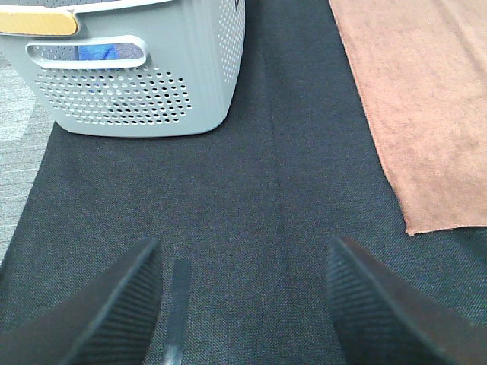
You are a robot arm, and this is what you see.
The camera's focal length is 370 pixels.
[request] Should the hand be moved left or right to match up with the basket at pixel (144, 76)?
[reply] Left!
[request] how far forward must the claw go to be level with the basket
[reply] Approx. 28.6 cm.
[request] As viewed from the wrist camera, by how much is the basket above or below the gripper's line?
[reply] A correction of 2.2 cm up.
